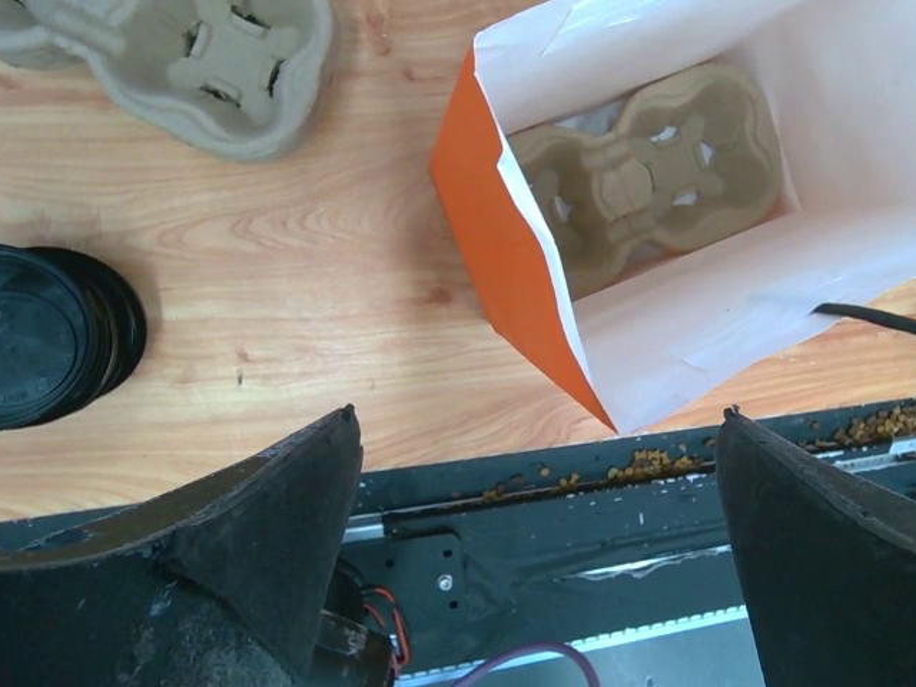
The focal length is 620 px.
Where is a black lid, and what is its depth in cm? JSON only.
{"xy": [7, 318], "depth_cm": 30.7}
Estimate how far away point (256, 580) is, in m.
0.093
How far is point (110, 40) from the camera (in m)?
0.298
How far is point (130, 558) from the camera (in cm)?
6.5
